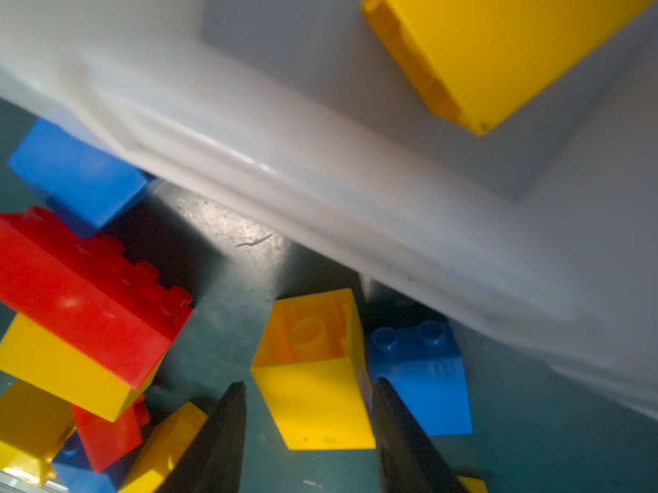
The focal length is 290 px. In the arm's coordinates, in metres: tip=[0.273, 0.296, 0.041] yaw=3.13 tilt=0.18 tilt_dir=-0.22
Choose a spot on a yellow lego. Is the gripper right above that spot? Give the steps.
Yellow lego: pixel (313, 373)
Spot straight below the gripper: (299, 398)
Offset right in the image ≈ 0.005 m
Offset up in the image ≈ 0.013 m
Image right, in the arm's axes = (cos(yaw), sin(yaw)) = (cos(3.13), sin(3.13)) = (-1.000, 0.012)
Image up, in the arm's axes = (-sin(yaw), cos(yaw)) = (-0.012, -1.000)
Move = offset right × image right + offset up × image up = 0.005 × (-1.000, 0.012) + 0.013 × (-0.012, -1.000) = (-0.005, -0.013) m
Target = tip + move = (0.273, 0.296) + (-0.005, -0.013) = (0.268, 0.283) m
Distance to move = √((-0.005)² + (-0.013)²) = 0.014 m
Lined up (within 0.02 m)? 0.014 < 0.02, so yes
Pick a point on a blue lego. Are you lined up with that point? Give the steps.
Blue lego: pixel (422, 377)
Spot straight below the gripper: (299, 398)
Offset right in the image ≈ 0.042 m
Offset up in the image ≈ 0.000 m
Image right, in the arm's axes = (cos(yaw), sin(yaw)) = (cos(3.13), sin(3.13)) = (-1.000, 0.012)
Image up, in the arm's axes = (-sin(yaw), cos(yaw)) = (-0.012, -1.000)
Move = offset right × image right + offset up × image up = 0.042 × (-1.000, 0.012) + 0.000 × (-0.012, -1.000) = (-0.042, 0.001) m
Target = tip + move = (0.273, 0.296) + (-0.042, 0.001) = (0.231, 0.297) m
Distance to move = √((-0.042)² + 0.001²) = 0.042 m
Lined up (within 0.02 m)? 0.042 ≥ 0.02, so no
